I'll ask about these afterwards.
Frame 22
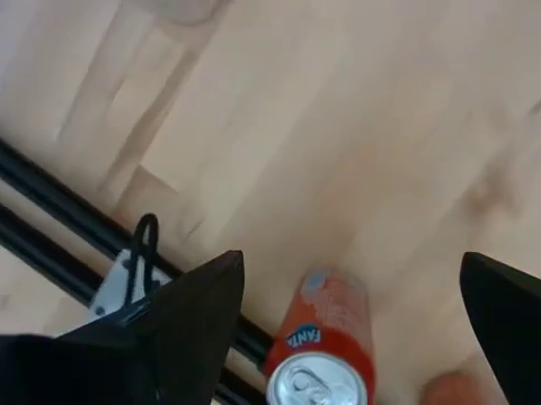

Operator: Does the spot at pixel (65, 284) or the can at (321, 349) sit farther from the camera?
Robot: The spot at pixel (65, 284).
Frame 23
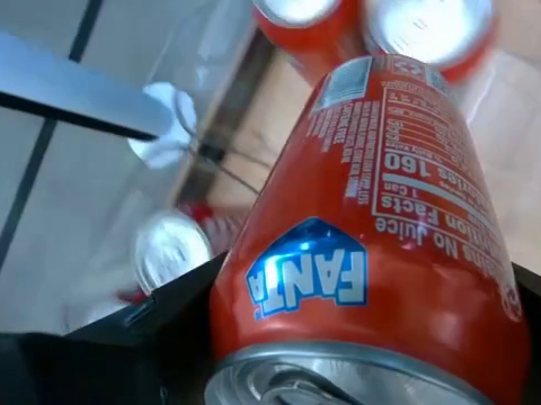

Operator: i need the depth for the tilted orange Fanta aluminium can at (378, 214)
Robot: 67 mm.
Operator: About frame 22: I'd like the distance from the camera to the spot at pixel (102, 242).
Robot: 335 mm.
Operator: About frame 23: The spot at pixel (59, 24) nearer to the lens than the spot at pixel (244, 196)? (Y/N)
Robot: N.
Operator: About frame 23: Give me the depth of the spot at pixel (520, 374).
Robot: 60 mm.
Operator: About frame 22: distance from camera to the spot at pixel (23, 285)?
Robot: 382 mm.
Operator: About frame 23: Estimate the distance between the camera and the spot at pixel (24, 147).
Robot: 1590 mm.
